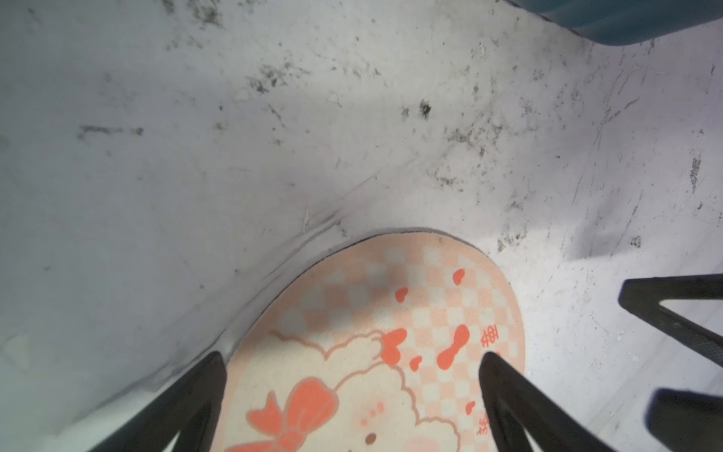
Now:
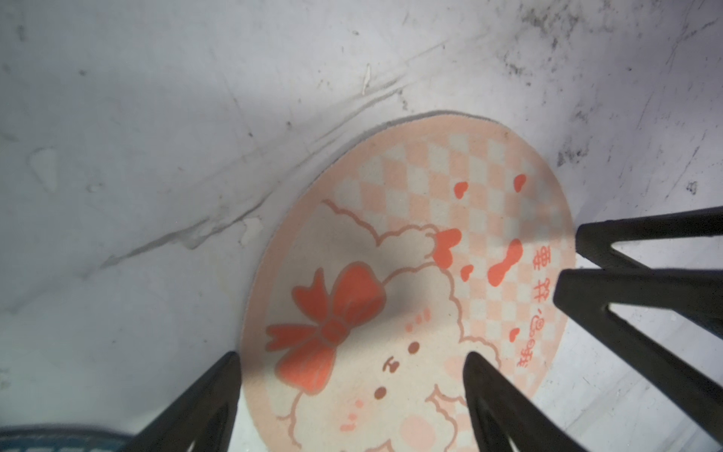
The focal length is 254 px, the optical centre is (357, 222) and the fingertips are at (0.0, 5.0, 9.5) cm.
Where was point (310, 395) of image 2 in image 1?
out of view
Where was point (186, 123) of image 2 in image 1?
[142, 289]
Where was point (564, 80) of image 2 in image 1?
[495, 179]
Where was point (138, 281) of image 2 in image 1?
[107, 428]
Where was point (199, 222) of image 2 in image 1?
[160, 368]
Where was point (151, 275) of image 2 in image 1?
[118, 421]
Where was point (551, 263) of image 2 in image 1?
[499, 338]
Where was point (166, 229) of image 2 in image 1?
[129, 380]
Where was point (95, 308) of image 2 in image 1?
out of view
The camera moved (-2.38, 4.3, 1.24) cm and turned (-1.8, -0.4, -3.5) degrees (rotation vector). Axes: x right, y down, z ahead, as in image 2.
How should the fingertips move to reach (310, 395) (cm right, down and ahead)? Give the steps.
Same point in image 1: out of view, so can't triangulate
Depth ≈ 10.7 cm
Right of the camera ≈ -2.0 cm
Down from the camera ≈ 6.8 cm
From the fingertips = (right, down, depth) - fingertips = (-2.0, 6.8, 10.7) - (0.0, 5.0, 9.5) = (-2.0, 1.8, 1.2) cm
Would closing now pinch that exact spot? no
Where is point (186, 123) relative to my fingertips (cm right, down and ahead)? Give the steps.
Same point in image 1: (142, 289)
Lens distortion: small, but non-square pixels can throw off triangulation
Depth ≈ 7.7 cm
Right of the camera ≈ -5.2 cm
Down from the camera ≈ -2.8 cm
From the fingertips = (right, down, depth) - fingertips = (-5.2, -2.8, 7.7) - (0.0, 5.0, 9.5) = (-5.2, -7.8, -1.8) cm
Would closing now pinch that exact spot? no
